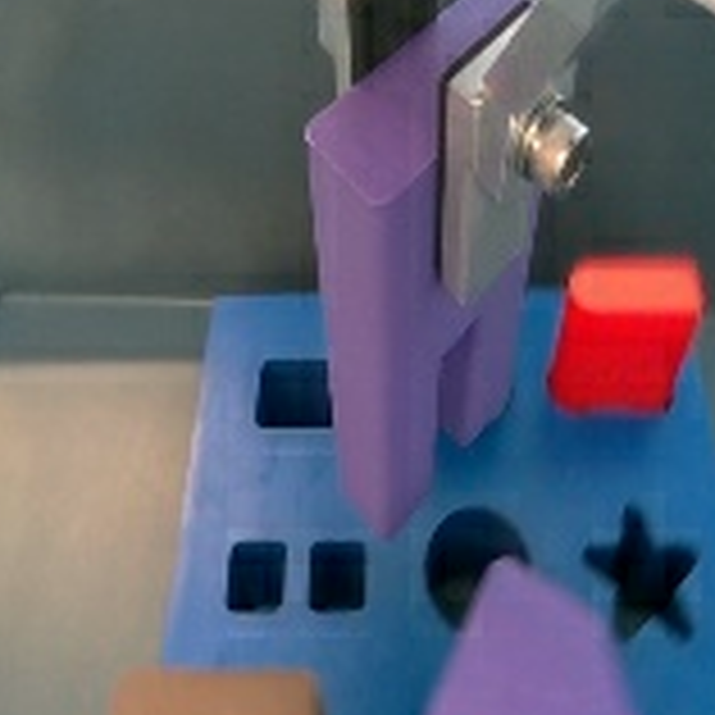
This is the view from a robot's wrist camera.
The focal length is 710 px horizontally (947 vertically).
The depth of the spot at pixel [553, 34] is 10.5 centimeters.
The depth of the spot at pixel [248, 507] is 30.1 centimeters.
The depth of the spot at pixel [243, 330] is 34.4 centimeters.
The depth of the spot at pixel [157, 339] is 40.8 centimeters.
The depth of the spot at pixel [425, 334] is 16.1 centimeters.
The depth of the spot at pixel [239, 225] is 39.6 centimeters.
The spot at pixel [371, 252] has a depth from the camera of 13.4 centimeters.
